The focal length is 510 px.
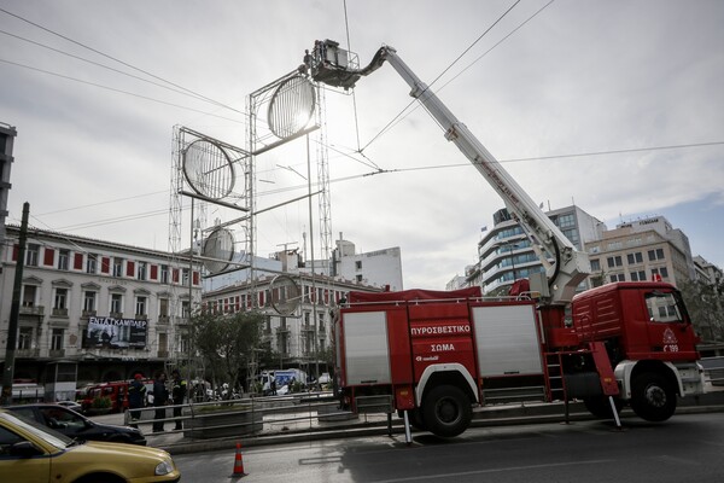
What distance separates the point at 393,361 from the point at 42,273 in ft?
163

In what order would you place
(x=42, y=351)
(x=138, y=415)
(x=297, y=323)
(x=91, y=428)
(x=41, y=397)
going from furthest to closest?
(x=297, y=323), (x=42, y=351), (x=41, y=397), (x=138, y=415), (x=91, y=428)

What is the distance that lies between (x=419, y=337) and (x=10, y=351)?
12480 millimetres

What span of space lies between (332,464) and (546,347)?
19.2ft

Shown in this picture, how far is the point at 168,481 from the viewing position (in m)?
5.80

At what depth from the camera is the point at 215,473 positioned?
9203mm

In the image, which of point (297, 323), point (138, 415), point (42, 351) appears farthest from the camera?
point (297, 323)

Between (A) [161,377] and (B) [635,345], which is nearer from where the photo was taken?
(B) [635,345]

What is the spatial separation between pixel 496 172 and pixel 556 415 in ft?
23.3

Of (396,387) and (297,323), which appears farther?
(297,323)

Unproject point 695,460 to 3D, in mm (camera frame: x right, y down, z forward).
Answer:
(5162, 3389, 7875)

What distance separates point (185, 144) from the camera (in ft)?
76.4

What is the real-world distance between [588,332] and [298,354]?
5756 cm

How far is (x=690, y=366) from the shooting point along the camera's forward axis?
12320 mm

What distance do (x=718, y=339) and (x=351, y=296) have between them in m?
49.8

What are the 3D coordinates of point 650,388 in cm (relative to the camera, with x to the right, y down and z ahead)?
(675, 342, 1188)

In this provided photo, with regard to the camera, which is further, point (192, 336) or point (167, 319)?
point (167, 319)

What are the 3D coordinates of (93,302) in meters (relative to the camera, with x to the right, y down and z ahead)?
(-27.91, 6.33, 52.91)

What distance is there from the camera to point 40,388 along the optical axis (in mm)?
36969

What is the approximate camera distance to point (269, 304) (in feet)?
82.0

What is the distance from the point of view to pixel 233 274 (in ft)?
232

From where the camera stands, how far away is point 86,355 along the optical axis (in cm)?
4928

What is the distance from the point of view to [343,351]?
11422mm
